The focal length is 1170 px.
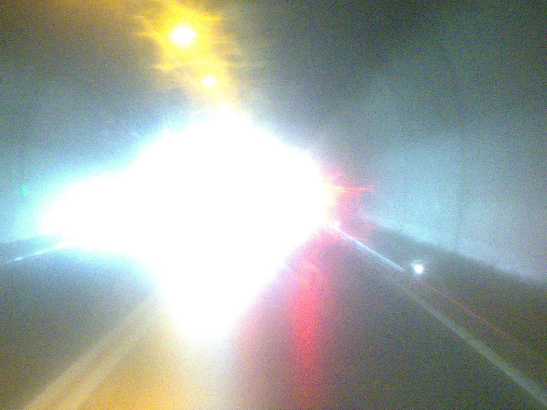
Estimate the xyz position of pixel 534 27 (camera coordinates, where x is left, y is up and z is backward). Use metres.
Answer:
(-3.69, 2.49, -16.52)

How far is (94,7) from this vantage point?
22.2 m

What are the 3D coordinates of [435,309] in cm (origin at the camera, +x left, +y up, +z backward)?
(-202, -129, -1455)

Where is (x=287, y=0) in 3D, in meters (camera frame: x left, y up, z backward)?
(-0.25, 3.70, -21.33)

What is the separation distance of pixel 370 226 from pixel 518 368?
15895 millimetres

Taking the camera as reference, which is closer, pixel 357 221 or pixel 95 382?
pixel 95 382

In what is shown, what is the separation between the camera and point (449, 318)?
13.6 meters

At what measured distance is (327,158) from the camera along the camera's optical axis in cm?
2591

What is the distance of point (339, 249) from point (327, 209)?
3.05 ft

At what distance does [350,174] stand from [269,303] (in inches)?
132

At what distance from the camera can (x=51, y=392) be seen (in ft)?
27.7

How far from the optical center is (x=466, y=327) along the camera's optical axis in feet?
41.6

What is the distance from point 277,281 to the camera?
84.5 ft

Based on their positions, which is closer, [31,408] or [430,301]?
[31,408]

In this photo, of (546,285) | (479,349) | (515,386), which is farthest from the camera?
(546,285)

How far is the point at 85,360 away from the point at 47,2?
504 inches

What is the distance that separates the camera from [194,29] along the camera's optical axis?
25.7m

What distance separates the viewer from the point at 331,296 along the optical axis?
26011 millimetres

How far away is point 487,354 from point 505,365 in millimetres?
430

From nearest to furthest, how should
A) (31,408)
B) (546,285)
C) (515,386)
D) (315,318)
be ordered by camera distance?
(31,408), (515,386), (546,285), (315,318)

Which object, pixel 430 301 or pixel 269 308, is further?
pixel 269 308

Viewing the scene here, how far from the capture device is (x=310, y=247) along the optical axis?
1018 inches

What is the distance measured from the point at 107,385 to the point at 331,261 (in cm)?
1685
